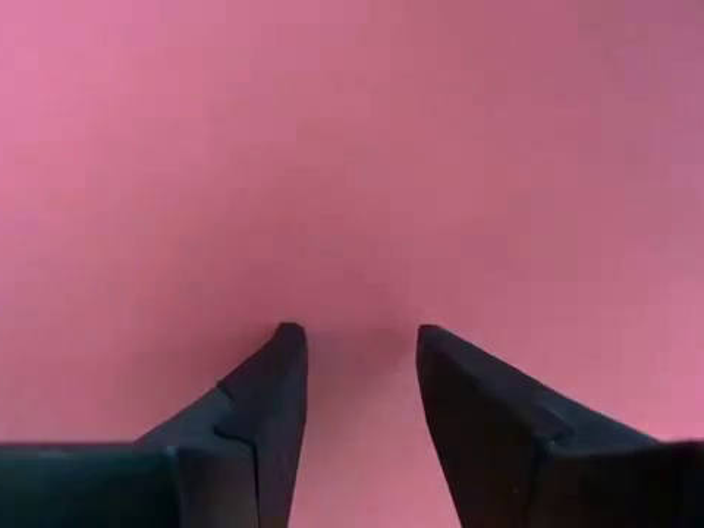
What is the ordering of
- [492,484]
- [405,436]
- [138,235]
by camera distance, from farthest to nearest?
[405,436] → [138,235] → [492,484]

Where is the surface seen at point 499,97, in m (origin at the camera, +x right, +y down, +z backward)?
(0.034, -0.039, -0.112)

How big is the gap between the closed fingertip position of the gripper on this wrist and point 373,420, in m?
0.017

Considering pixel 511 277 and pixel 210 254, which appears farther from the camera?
pixel 511 277

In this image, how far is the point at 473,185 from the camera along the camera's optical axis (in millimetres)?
113

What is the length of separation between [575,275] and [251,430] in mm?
95

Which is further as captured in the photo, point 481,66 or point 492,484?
point 481,66

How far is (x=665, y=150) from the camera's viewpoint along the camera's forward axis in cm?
12.6

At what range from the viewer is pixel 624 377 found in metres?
0.128

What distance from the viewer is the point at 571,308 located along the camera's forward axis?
12.3cm

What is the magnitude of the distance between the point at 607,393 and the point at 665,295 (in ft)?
0.100

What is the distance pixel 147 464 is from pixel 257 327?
69mm

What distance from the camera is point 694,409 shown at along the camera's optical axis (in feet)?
0.443

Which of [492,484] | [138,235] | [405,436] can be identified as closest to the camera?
[492,484]

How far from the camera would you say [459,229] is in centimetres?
11.3

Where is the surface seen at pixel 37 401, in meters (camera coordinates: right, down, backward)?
(-0.063, 0.028, -0.091)

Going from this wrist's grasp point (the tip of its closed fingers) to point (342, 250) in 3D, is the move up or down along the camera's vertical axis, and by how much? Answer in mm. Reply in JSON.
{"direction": "up", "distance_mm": 23}

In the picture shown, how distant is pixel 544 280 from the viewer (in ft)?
0.395

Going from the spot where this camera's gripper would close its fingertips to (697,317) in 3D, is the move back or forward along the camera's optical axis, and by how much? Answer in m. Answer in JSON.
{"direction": "forward", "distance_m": 0.024}

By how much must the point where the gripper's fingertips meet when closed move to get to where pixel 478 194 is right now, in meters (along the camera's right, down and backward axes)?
(0.026, -0.037, -0.003)

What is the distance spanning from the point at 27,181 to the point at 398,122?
0.076 metres

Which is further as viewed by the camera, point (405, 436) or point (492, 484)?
point (405, 436)

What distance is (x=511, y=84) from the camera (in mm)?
113

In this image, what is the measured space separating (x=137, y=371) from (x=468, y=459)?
6.7cm

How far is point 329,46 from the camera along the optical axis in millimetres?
100

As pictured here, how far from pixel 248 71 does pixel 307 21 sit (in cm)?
1.6

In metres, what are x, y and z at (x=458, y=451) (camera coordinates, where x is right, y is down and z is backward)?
(0.019, 0.033, -0.084)
